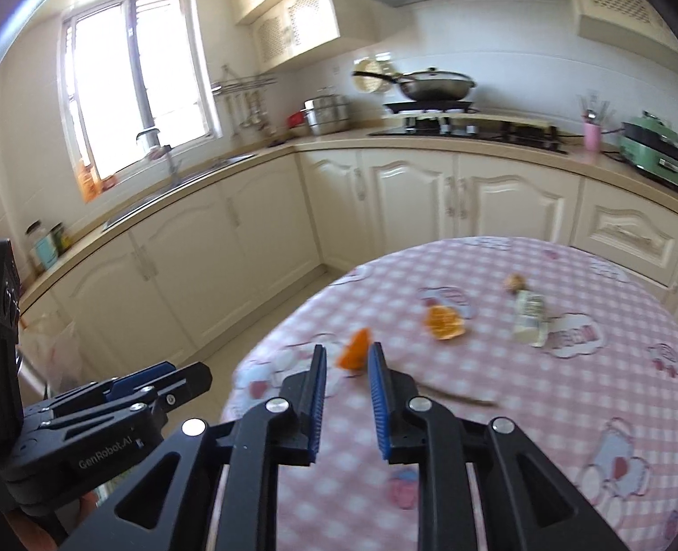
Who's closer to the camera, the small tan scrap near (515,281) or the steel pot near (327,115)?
the small tan scrap
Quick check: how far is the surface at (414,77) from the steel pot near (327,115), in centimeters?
68.7 cm
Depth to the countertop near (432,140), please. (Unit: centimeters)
77.3 cm
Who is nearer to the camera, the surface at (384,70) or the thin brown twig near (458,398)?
the thin brown twig near (458,398)
